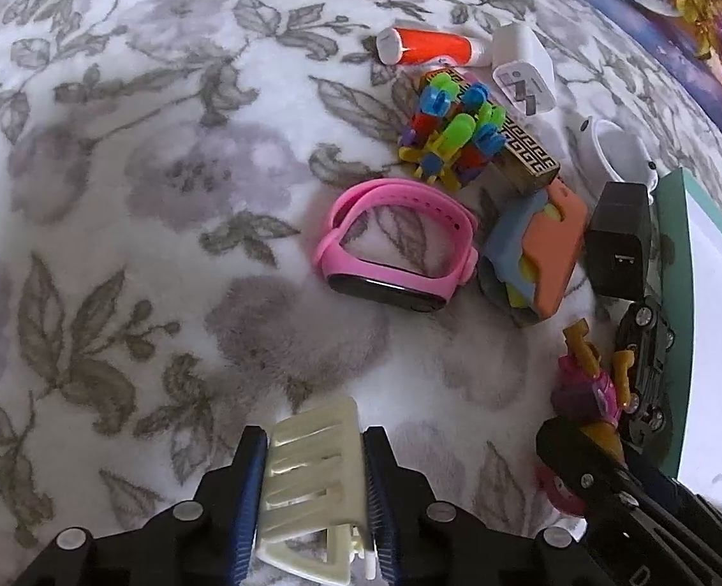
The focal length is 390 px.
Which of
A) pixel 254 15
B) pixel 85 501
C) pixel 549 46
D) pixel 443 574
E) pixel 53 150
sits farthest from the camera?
pixel 549 46

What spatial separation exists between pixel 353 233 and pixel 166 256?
73mm

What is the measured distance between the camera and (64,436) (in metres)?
0.106

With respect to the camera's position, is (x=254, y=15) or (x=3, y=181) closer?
(x=3, y=181)

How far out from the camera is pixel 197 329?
0.425ft

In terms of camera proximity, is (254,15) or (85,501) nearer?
(85,501)

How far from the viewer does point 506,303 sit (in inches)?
6.35

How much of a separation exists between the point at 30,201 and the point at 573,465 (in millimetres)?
245

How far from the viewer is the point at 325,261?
133mm

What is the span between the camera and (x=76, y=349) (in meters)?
0.116

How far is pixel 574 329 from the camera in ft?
0.484

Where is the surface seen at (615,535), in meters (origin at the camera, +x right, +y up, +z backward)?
(0.066, -0.056, -0.068)

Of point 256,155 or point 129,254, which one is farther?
point 256,155

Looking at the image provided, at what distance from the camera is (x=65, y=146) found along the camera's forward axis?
5.24 inches

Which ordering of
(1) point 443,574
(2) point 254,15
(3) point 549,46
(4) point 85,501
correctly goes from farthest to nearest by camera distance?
(3) point 549,46 → (2) point 254,15 → (4) point 85,501 → (1) point 443,574

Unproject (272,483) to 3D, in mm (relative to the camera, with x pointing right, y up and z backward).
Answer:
(-22, -49, -91)

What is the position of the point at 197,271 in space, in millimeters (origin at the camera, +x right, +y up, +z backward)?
(-60, 9, -135)

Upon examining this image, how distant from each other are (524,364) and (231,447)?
0.124 metres

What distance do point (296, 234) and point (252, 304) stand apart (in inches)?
1.26

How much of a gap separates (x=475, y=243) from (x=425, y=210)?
2.7cm

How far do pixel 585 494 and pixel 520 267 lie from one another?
0.089m

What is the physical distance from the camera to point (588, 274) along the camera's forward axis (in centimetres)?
18.3

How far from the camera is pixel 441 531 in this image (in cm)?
6.5
